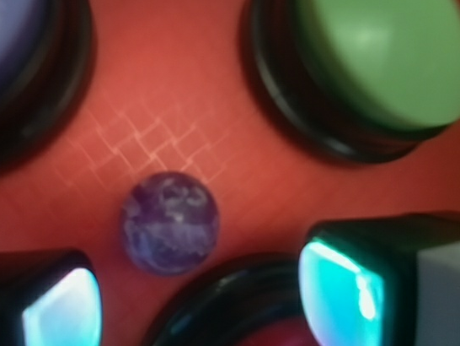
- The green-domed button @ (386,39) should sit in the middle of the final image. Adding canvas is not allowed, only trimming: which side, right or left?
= left
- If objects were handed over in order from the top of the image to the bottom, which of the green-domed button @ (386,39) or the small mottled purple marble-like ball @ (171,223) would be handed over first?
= the green-domed button
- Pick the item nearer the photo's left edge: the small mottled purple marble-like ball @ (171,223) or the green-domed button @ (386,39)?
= the small mottled purple marble-like ball
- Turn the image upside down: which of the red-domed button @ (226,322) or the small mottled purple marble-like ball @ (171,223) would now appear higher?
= the red-domed button
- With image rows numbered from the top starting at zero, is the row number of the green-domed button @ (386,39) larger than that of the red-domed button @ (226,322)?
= no
